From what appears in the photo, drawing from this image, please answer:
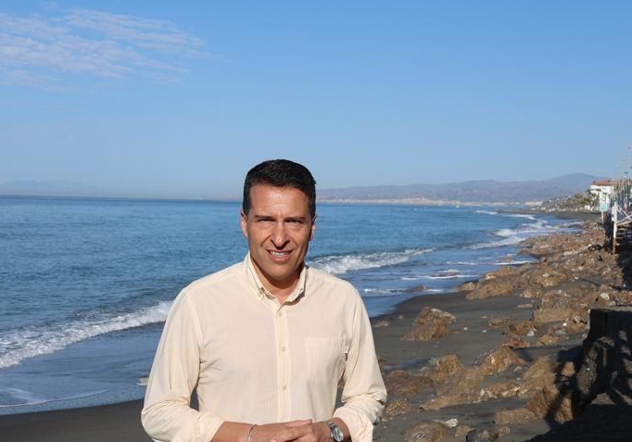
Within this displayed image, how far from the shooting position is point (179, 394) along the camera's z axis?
2443 millimetres

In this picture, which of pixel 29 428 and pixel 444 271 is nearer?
pixel 29 428

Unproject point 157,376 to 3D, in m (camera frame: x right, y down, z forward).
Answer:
(-0.45, 0.44, 2.46)

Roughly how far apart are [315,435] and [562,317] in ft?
47.3

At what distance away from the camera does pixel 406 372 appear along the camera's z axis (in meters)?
12.8

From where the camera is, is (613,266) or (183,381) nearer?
(183,381)

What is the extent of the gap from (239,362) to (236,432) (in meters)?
0.19

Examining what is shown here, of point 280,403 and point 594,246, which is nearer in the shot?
point 280,403

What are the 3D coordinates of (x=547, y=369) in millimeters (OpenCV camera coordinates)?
(2921, 1874, 10950)

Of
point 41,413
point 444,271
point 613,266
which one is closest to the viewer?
point 41,413

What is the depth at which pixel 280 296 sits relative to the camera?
254 centimetres

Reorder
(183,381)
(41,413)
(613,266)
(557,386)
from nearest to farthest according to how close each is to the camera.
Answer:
(183,381) → (557,386) → (41,413) → (613,266)

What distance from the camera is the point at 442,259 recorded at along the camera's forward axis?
1792 inches

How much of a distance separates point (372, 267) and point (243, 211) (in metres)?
37.8

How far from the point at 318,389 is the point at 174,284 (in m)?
30.3

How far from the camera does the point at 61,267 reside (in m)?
38.5

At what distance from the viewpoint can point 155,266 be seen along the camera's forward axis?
40866 millimetres

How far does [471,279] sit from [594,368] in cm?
2298

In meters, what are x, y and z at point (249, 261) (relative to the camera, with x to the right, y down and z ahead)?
(-0.19, 0.12, 2.53)

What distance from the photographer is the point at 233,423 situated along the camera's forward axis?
2.40 meters

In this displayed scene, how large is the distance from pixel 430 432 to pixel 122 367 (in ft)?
26.8

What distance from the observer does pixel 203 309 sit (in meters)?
2.46

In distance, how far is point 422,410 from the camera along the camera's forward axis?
10.3 metres
